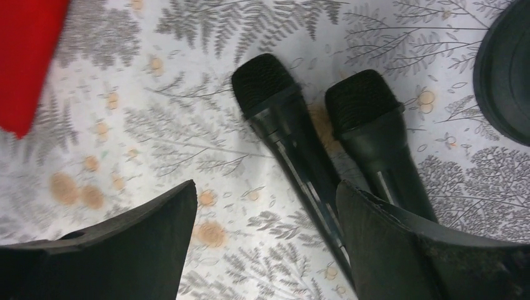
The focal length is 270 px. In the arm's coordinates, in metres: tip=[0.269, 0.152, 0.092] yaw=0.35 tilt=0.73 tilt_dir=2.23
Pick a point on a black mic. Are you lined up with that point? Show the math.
Black mic: at (365, 109)
Spot straight below the gripper: (286, 165)
Gap right in the image ≈ 0.053 m
Gap up in the image ≈ 0.040 m
Image right, in the arm's axes = (cos(yaw), sin(yaw)) = (cos(0.35), sin(0.35)) = (0.939, 0.343)
Image up, in the arm's axes = (-sin(yaw), cos(yaw)) = (-0.343, 0.939)
Move = gap right × image right + gap up × image up = 0.053 × (0.939, 0.343) + 0.040 × (-0.343, 0.939) = (0.036, 0.056) m
Target = tip + move = (0.269, 0.152) + (0.036, 0.056) = (0.305, 0.208) m
Distance to move = √(0.036² + 0.056²) = 0.067 m
Lined up (within 0.02 m)? 0.067 ≥ 0.02, so no
